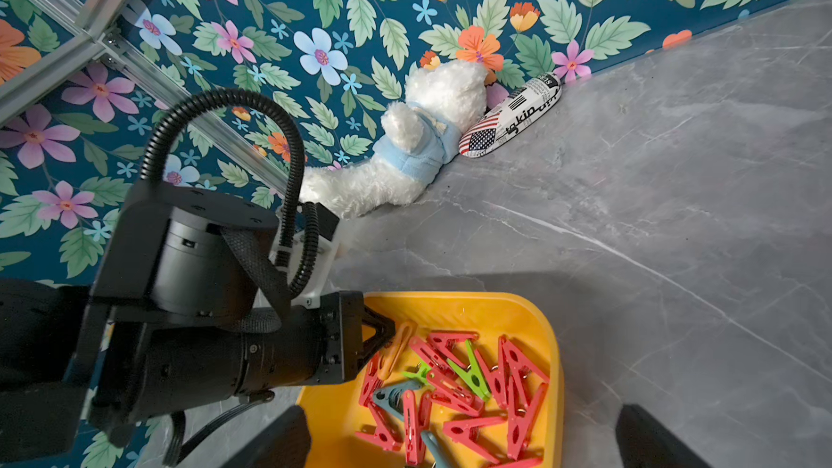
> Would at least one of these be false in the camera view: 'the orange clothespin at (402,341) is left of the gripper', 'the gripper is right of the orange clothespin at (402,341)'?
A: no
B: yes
A
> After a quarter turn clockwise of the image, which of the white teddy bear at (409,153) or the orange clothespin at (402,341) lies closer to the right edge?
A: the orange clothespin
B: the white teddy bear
B
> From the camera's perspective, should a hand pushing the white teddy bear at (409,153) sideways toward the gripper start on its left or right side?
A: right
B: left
B
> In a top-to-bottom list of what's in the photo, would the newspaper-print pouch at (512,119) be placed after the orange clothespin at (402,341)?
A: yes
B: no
B
